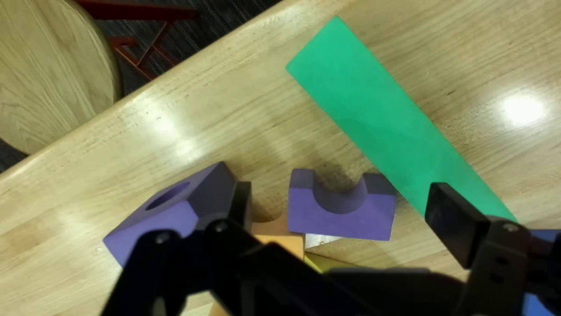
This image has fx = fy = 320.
- real distance the spot at (x=18, y=187) to the purple notched block at (x=350, y=219) (m): 0.31
- real distance the spot at (x=206, y=51) to the long green arch block at (x=385, y=114) (m): 0.15
- real distance the spot at (x=519, y=26) to the spot at (x=490, y=144) (m): 0.08
- real distance the spot at (x=401, y=65) to the spot at (x=91, y=152) (m): 0.27
- viewer distance to the purple notched block at (x=350, y=219) (m): 0.23
- range to the long green arch block at (x=385, y=114) (m): 0.17
- the spot at (x=490, y=144) or the spot at (x=77, y=245) in front: spot at (x=490, y=144)
